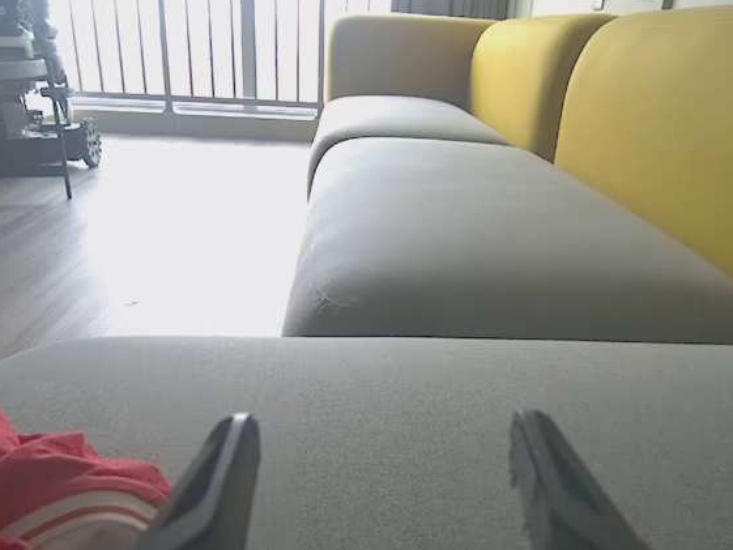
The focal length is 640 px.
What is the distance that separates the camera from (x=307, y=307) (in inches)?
28.87

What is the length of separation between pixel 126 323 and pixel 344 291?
0.877m

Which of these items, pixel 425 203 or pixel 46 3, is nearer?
pixel 425 203

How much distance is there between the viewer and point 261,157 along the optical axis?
3.418m

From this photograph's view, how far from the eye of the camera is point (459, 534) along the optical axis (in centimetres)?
28.7

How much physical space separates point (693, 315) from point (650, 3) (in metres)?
1.538

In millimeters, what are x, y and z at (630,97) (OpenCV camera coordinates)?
(515, -342, 1293)

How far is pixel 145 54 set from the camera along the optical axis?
3972 mm

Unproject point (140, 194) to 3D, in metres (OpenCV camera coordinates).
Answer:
(-0.867, -0.305, 2.554)

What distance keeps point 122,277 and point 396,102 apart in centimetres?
125.3

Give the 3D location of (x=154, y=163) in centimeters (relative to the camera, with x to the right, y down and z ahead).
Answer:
(-97.8, -50.5, 309.8)

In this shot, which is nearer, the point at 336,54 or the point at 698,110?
the point at 698,110

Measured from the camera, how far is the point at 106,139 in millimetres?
3694

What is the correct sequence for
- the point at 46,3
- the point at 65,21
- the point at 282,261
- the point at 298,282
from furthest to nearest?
the point at 65,21 > the point at 46,3 > the point at 282,261 > the point at 298,282

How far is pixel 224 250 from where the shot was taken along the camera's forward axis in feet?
6.441

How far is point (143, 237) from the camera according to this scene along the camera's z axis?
203.9cm

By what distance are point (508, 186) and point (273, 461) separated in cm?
93.1

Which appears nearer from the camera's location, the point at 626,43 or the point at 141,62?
the point at 626,43

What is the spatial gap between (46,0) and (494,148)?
2.143 metres

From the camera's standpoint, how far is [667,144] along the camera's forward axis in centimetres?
112.1

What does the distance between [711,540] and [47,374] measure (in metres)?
0.436

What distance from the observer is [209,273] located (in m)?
1.779

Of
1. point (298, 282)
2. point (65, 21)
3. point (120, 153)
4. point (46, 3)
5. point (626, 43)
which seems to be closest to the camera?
point (298, 282)
